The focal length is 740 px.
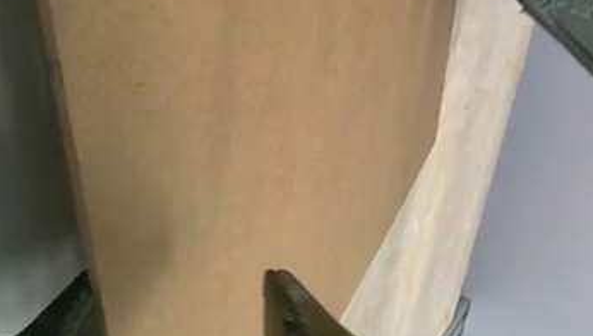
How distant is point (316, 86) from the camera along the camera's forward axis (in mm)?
235

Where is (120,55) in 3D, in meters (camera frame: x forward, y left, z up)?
(0.130, 0.031, 0.020)

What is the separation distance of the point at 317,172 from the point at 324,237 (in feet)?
0.13

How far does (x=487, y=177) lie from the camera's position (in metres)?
0.70

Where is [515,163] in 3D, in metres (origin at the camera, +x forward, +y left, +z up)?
(0.782, -0.214, 0.003)

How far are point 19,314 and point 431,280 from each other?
0.48 metres

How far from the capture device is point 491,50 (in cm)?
54.6

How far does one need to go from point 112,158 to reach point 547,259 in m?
0.73

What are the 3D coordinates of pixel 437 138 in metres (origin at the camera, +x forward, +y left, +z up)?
(0.466, -0.083, 0.018)

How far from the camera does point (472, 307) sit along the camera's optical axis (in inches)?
33.24

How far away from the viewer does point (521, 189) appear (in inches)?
30.98

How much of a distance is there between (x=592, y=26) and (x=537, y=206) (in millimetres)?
509

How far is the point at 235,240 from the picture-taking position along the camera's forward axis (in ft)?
0.66

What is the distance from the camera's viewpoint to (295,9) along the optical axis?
8.03 inches

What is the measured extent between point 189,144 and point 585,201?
2.219ft

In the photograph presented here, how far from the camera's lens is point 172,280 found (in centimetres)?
17.0

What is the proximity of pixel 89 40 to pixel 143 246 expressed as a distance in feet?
0.16

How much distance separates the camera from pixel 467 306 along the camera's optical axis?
837 millimetres

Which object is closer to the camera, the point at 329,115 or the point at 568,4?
the point at 329,115
